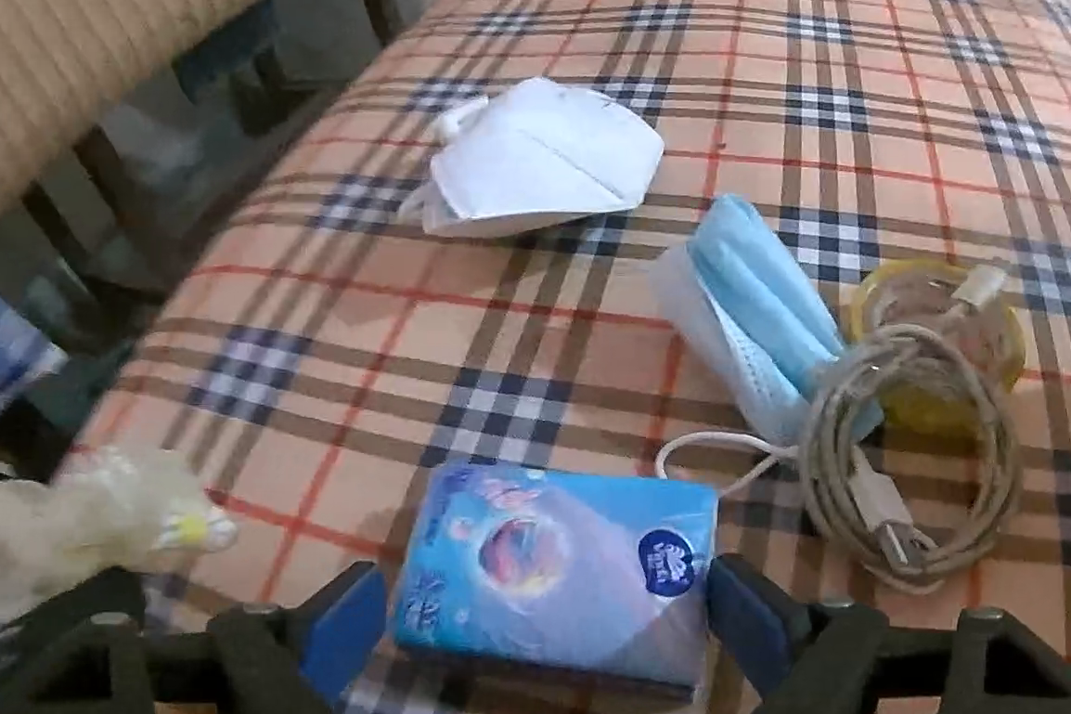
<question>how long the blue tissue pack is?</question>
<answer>I'd say 2.3 in.</answer>
